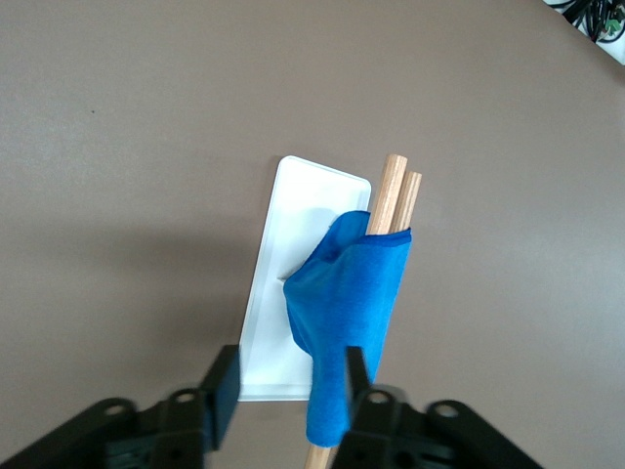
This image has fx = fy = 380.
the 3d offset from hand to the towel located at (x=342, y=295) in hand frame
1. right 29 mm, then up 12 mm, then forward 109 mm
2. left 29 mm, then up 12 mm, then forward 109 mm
1.
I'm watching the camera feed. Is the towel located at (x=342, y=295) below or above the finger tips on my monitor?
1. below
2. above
2.
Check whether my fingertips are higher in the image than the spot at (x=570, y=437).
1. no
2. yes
2.
